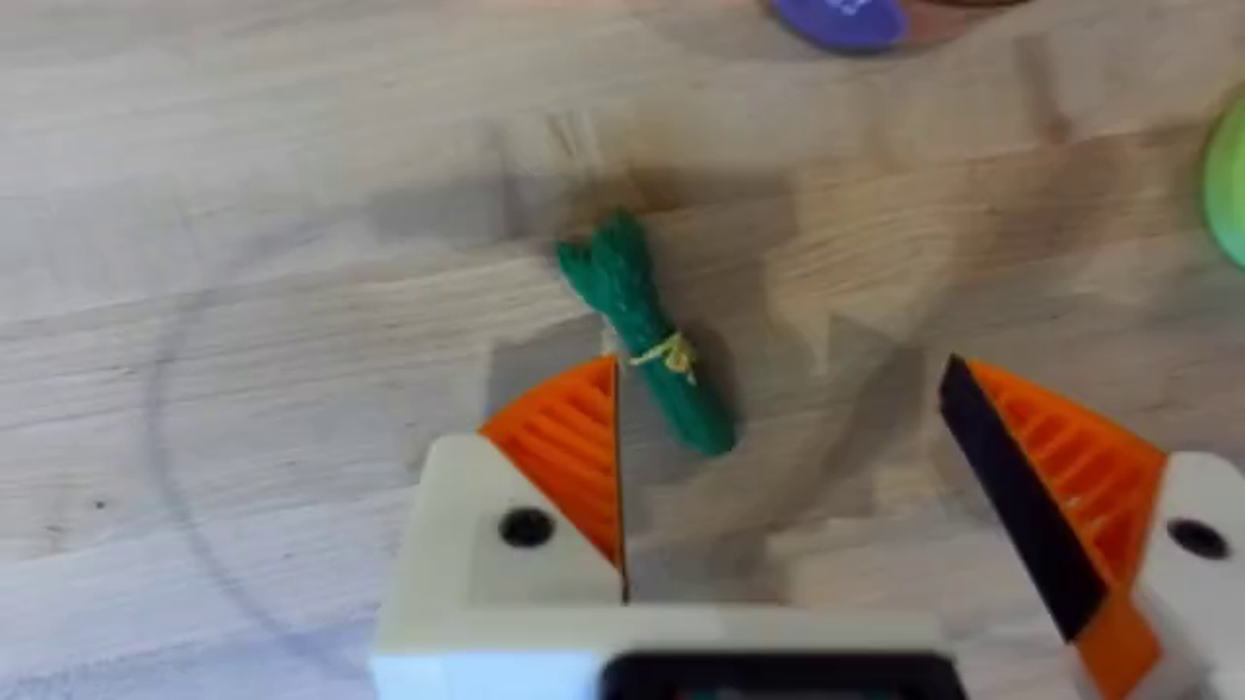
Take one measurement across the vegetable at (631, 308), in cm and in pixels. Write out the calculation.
Real size ≈ 9.8 cm
Edges: (591, 228), (705, 456)
Size in pixels = √((705 − 591)² + (456 − 228)²) = 255 px
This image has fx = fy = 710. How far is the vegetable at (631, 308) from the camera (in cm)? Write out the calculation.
Depth = focal length × real size ÷ size in pixels = 710 × 9.8 ÷ 255 = 27.3 cm
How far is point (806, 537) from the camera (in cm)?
30.7
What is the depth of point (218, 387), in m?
0.279
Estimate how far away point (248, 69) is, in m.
0.268
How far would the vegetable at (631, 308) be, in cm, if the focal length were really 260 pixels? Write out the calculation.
Depth = focal length × real size ÷ size in pixels = 260 × 9.8 ÷ 255 = 10.0 cm
